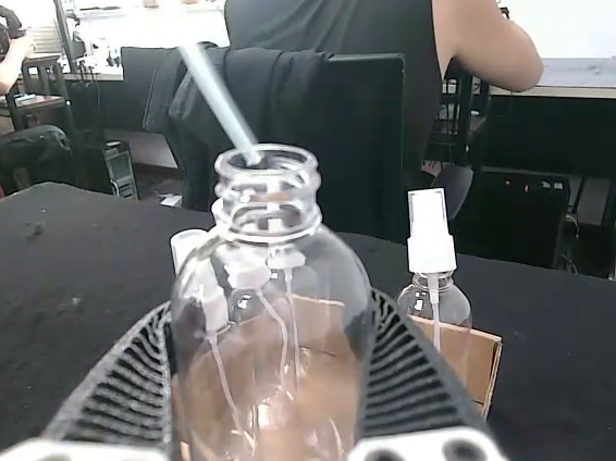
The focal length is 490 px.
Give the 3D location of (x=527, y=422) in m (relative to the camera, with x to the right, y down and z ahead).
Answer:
(0.126, 0.111, 0.293)

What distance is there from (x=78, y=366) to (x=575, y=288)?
38.7cm

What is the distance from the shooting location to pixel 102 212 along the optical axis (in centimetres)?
62.2

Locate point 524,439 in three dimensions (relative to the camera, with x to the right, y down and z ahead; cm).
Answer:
(12.0, 11.7, 28.3)

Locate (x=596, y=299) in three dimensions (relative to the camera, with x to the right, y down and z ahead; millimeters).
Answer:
(219, 52, 385)

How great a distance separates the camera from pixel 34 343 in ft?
1.31

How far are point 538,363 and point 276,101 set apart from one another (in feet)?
1.40

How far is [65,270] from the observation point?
499 millimetres

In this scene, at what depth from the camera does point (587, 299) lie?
387mm

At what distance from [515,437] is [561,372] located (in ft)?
0.21

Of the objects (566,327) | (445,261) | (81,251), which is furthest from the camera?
(81,251)

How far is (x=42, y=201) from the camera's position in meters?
0.68

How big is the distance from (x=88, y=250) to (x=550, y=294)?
44.9 cm

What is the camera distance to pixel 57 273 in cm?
49.4

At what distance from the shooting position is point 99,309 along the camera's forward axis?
432 millimetres

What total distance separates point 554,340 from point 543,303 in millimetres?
43

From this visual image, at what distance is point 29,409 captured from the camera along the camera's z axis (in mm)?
335

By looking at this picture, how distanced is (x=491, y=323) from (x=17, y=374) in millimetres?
354

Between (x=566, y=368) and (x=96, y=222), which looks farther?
(x=96, y=222)

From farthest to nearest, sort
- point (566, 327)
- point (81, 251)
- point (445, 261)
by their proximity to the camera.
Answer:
point (81, 251) → point (566, 327) → point (445, 261)

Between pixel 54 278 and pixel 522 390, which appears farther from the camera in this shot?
pixel 54 278

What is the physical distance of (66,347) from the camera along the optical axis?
0.39m

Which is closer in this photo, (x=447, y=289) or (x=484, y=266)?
(x=447, y=289)
